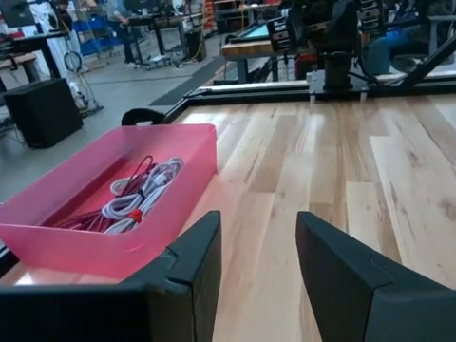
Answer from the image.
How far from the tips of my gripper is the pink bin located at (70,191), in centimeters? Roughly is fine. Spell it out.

Forty centimetres

